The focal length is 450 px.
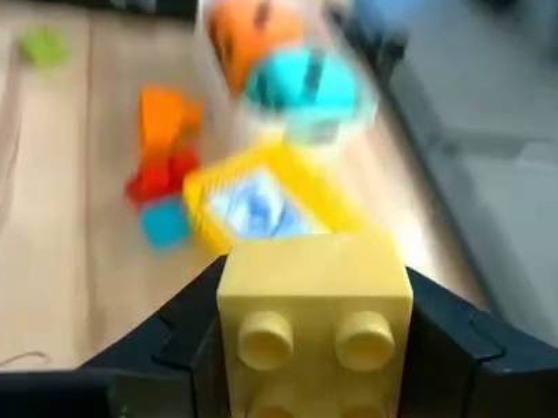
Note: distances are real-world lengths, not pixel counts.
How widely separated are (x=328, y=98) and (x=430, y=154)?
174 mm

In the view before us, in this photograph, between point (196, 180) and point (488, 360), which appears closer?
point (488, 360)

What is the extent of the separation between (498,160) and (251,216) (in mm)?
2036

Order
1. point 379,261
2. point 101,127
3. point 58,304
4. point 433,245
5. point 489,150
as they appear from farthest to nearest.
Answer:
1. point 489,150
2. point 433,245
3. point 101,127
4. point 58,304
5. point 379,261

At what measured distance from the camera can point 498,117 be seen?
7.569 ft

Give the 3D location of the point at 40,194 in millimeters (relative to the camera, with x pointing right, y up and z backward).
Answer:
(-189, 11, -350)

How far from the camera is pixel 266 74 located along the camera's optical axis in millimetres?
410

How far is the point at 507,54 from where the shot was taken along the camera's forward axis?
2770 mm

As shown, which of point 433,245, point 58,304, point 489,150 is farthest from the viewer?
point 489,150

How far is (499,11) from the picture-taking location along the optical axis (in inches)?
122.43

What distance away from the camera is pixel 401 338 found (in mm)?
81

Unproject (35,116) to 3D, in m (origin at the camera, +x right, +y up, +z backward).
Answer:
(-0.216, 0.082, -0.390)

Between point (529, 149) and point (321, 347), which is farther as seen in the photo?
point (529, 149)

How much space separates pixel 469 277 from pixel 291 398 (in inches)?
16.45

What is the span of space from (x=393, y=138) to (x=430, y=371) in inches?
19.31

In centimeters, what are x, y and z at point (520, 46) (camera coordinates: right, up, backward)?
(154.5, 104.8, -289.4)

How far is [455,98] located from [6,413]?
8.154 feet

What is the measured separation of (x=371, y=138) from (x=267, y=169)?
188mm

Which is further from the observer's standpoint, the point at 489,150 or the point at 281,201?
the point at 489,150

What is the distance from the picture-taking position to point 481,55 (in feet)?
8.678

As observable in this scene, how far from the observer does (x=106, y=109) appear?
0.422 m

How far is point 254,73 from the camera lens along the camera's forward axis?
41.8cm

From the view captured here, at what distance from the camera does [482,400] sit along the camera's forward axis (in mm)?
66
